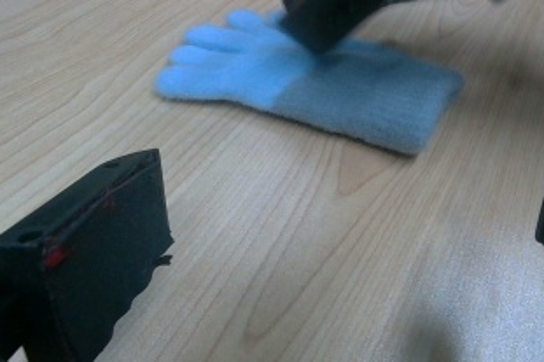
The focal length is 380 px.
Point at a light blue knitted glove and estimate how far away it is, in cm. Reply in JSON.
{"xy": [361, 91], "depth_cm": 16.1}
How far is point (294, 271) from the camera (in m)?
0.12
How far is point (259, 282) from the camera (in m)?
0.12
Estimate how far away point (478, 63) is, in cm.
20.3
